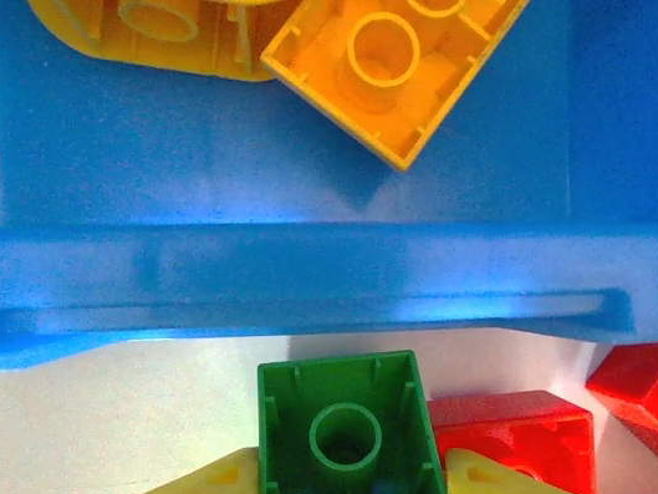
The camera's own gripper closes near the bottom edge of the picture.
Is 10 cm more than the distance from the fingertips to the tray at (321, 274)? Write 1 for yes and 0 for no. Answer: 1
